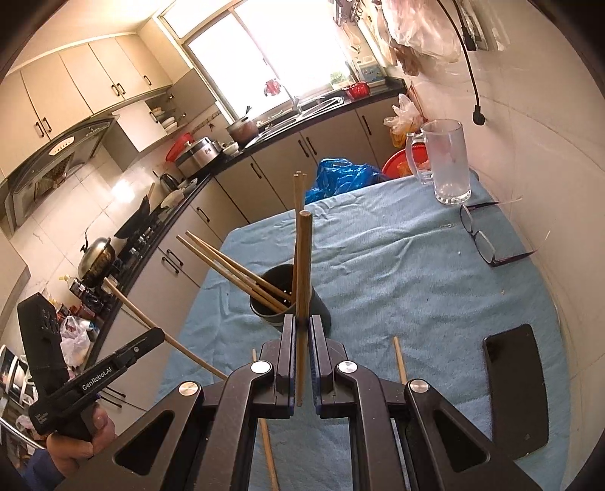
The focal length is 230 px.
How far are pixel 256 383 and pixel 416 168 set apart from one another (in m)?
0.464

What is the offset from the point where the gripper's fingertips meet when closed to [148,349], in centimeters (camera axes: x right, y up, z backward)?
(-15.4, -5.3, -5.8)

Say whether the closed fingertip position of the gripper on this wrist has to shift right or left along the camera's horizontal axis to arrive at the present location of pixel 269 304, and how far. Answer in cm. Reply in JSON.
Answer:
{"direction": "left", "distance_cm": 3.8}

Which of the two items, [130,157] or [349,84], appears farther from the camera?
[349,84]

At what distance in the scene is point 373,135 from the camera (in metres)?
1.194

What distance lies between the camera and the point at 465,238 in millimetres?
308

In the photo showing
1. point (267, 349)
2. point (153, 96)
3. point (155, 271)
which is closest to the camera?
point (267, 349)

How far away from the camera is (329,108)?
46.40 inches

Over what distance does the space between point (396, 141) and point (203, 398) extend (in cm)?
124.6

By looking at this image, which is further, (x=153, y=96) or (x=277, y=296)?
(x=153, y=96)

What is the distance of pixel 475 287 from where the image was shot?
252mm

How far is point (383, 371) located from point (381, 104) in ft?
4.423

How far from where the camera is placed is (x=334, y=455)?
198 mm

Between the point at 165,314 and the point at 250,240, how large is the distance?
756mm

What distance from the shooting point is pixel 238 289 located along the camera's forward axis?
19.62 inches

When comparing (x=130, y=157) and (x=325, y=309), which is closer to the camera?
(x=325, y=309)

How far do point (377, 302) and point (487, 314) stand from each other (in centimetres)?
16.3

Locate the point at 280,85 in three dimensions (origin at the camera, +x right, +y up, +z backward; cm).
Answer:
(-12.7, 126.7, -131.8)

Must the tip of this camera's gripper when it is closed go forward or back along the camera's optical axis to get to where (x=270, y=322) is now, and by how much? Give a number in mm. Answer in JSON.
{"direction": "forward", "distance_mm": 153}

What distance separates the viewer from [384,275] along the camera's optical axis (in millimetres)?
347

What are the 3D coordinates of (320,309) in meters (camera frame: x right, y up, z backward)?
(0.029, -0.065, -0.309)

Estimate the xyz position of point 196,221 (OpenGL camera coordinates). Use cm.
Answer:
(-64.4, 25.3, -136.1)

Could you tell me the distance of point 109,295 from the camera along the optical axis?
851 millimetres

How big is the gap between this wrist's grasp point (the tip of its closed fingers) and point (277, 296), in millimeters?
177

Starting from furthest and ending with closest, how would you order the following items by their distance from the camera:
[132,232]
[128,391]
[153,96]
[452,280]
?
[153,96], [132,232], [128,391], [452,280]

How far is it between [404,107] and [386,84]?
53.5 centimetres

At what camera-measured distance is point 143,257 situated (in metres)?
0.987
